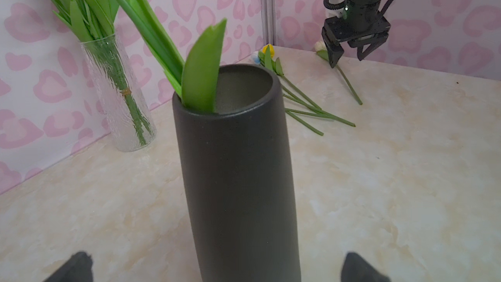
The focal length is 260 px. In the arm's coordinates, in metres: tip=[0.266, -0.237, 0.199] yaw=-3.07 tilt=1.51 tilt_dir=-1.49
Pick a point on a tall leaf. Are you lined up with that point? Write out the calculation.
Tall leaf: pixel (204, 57)
Where the gripper would land if it went straight down: below the picture
Gap right in the picture ≈ 0.006 m
Gap up in the picture ≈ 0.060 m
Picture right, in the arm's axes = (cos(yaw), sin(yaw)) = (cos(-3.07), sin(-3.07)) = (-0.997, -0.072)
Picture up, in the arm's axes = (-sin(yaw), cos(yaw)) = (0.072, -0.997)
Move = gap right * picture right + gap up * picture up = 0.006 * (-0.997, -0.072) + 0.060 * (0.072, -0.997) = (-0.002, -0.060) m
Target = tip + move = (0.266, -0.237) + (-0.002, -0.060) = (0.264, -0.297) m
Length of the move = sqrt((-0.002)^2 + (-0.060)^2) = 0.060 m
Lined up (within 0.02 m)? 0.060 >= 0.02, so no
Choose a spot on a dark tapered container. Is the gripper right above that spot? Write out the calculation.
Dark tapered container: pixel (235, 148)
Where the gripper would land if it went straight down: below the picture
Gap right in the picture ≈ 0.014 m
Gap up in the picture ≈ 0.060 m
Picture right, in the arm's axes = (cos(yaw), sin(yaw)) = (cos(-3.07), sin(-3.07)) = (-0.997, -0.072)
Picture up, in the arm's axes = (-sin(yaw), cos(yaw)) = (0.072, -0.997)
Move = gap right * picture right + gap up * picture up = 0.014 * (-0.997, -0.072) + 0.060 * (0.072, -0.997) = (-0.010, -0.061) m
Target = tip + move = (0.266, -0.237) + (-0.010, -0.061) = (0.256, -0.298) m
Length of the move = sqrt((-0.010)^2 + (-0.061)^2) = 0.062 m
Lined up (within 0.02 m)? 0.062 >= 0.02, so no
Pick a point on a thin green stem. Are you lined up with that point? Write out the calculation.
Thin green stem: pixel (314, 132)
Where the gripper would land if it went straight down: below the picture
Gap right in the picture ≈ 0.154 m
Gap up in the picture ≈ 0.322 m
Picture right, in the arm's axes = (cos(yaw), sin(yaw)) = (cos(-3.07), sin(-3.07)) = (-0.997, -0.072)
Picture up, in the arm's axes = (-sin(yaw), cos(yaw)) = (0.072, -0.997)
Move = gap right * picture right + gap up * picture up = 0.154 * (-0.997, -0.072) + 0.322 * (0.072, -0.997) = (-0.130, -0.332) m
Target = tip + move = (0.266, -0.237) + (-0.130, -0.332) = (0.136, -0.569) m
Length of the move = sqrt((-0.130)^2 + (-0.332)^2) = 0.357 m
Lined up (within 0.02 m)? 0.357 >= 0.02, so no
